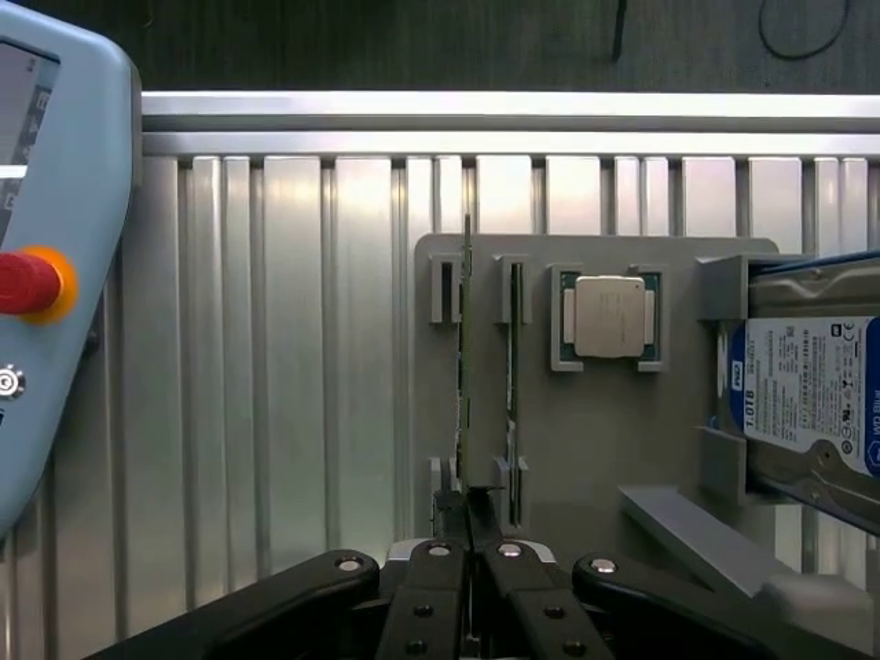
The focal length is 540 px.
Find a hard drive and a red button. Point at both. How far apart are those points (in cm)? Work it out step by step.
Hard drive: pixel (799, 365), depth ≈ 23.4 cm
Red button: pixel (29, 278), depth ≈ 24.0 cm
Difference across the image ≈ 34.3 cm
Depth difference = 24.0 - 23.4 = 0.6 cm
Total distance = sqrt(difference across the image^2 + depth difference^2) = sqrt(34.3^2 + 0.6^2) = 34.3 cm
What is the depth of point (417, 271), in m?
0.30
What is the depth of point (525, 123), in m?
0.31
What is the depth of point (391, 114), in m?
0.30
